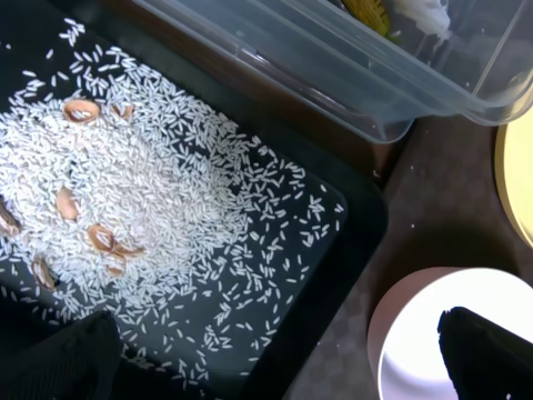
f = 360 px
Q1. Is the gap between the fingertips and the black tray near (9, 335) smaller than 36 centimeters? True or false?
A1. True

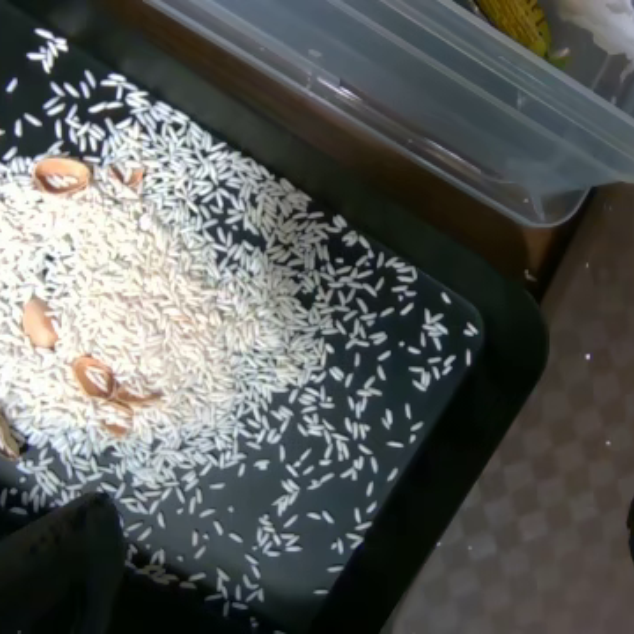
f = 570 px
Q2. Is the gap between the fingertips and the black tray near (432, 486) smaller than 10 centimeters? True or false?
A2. False

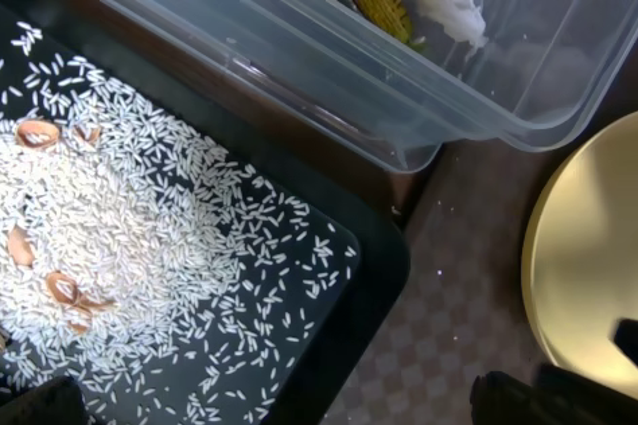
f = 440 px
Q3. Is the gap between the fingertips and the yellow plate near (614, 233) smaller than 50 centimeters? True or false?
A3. True

